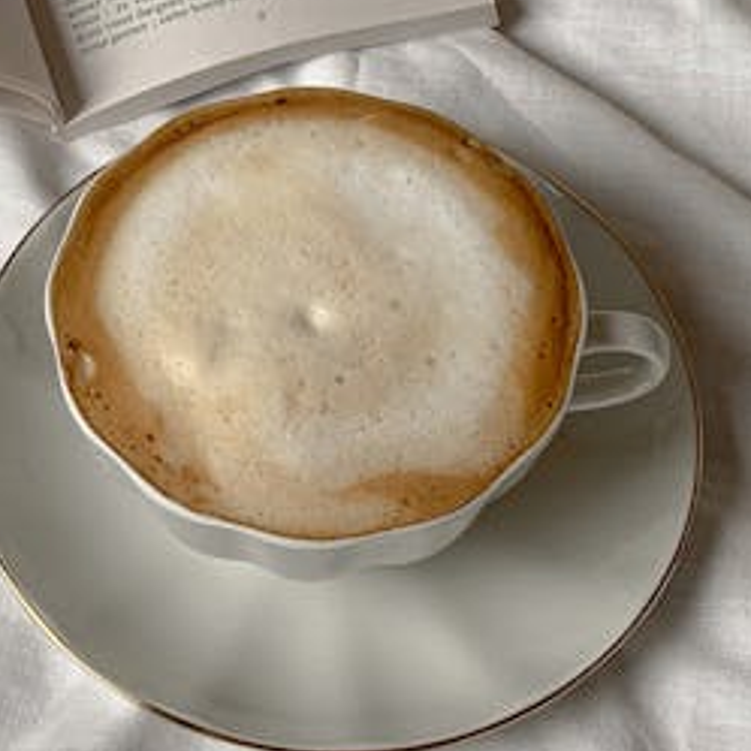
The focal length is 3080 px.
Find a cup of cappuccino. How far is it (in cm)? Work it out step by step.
Location: (330, 330)
Edge pixels: (46, 294), (668, 366)
Size in pixels = √((668 − 46)² + (366 − 294)²) = 626 px
True size ≈ 11.9 cm
Distance from the camera = focal length × true size ÷ size in pixels = 3080 × 11.9 ÷ 626 = 58.5 cm
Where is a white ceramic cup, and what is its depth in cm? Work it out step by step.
Location: (595, 384)
Edge pixels: (149, 499), (662, 378)
Size in pixels = √((662 − 149)² + (499 − 378)²) = 527 px
True size ≈ 10.2 cm
Distance from the camera = focal length × true size ÷ size in pixels = 3080 × 10.2 ÷ 527 = 59.6 cm
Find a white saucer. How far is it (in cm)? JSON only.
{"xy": [354, 622], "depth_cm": 59.3}
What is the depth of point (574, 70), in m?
0.711
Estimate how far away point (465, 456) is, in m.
0.569
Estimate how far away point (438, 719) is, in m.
0.580
